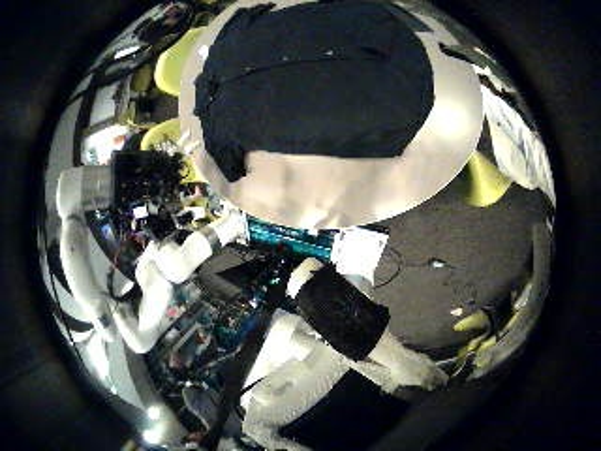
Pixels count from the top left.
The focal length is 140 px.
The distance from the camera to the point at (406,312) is 47.2 in.
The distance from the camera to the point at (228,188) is 16.0 in.
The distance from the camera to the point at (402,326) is 51.4 in.
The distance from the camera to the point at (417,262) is 37.3 in.
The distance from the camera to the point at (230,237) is 18.7 in.
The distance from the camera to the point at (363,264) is 12.0 in.
